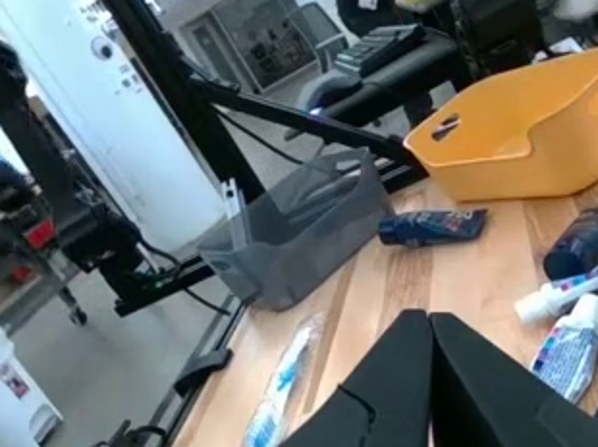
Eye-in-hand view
Q1. What does the grey bin at (276,249) measure across?
(A) 121 mm
(B) 200 mm
A1. B

Q2. hey which is further back, the grey bin at (276,249) or the orange bin at (533,131)
(A) the grey bin
(B) the orange bin
A2. A

